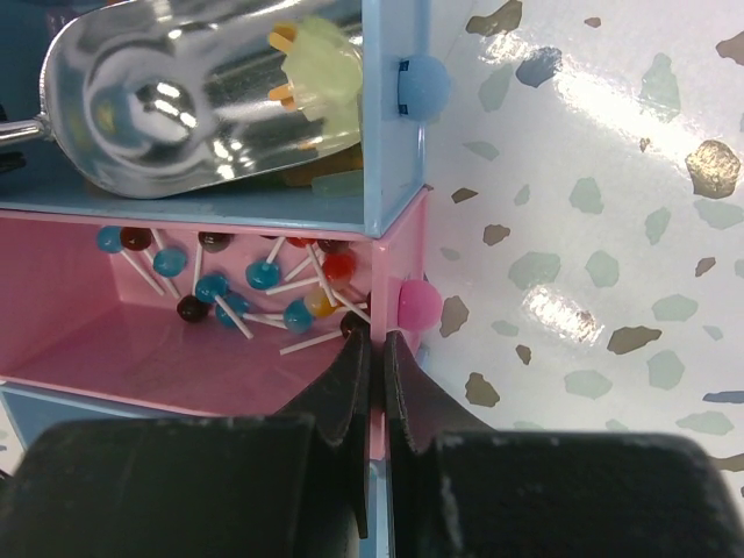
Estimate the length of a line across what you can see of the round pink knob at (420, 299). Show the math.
Actual size: about 1.8 cm
Edge pixels: (420, 280), (420, 331)
Apparent size = 331 - 280 = 51 px
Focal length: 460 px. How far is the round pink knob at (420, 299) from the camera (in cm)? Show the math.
Distance = focal length * actual size / apparent size = 460 * 1.8 / 51 = 16.2 cm
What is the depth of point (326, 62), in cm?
13.7
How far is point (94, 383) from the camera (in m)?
0.181
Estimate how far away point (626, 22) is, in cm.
15.0
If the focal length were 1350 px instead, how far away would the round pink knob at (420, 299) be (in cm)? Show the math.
Distance = focal length * actual size / apparent size = 1350 * 1.8 / 51 = 47.6 cm
